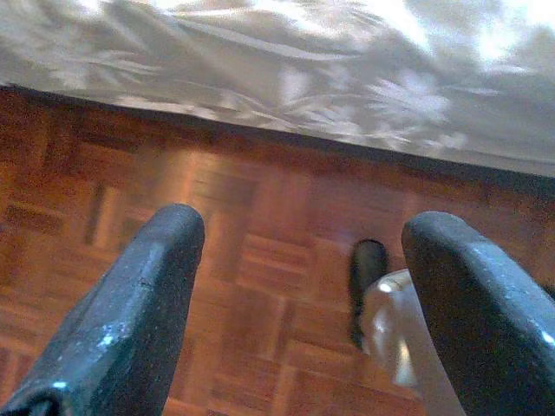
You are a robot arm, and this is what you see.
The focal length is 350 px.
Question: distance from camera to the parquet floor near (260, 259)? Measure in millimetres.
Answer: 673mm

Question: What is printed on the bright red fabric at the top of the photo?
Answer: The fabric at the top is not red but pale and silvery, with a floral pattern.

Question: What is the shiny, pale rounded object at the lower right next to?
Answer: The right gripper finger

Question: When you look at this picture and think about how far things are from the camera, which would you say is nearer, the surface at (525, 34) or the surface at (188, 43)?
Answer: the surface at (525, 34)

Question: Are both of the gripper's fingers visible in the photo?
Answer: Yes, both gripper fingers can be seen.

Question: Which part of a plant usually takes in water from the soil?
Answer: The roots

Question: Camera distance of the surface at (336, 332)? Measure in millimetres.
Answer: 668mm

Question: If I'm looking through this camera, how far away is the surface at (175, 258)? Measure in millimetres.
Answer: 75mm

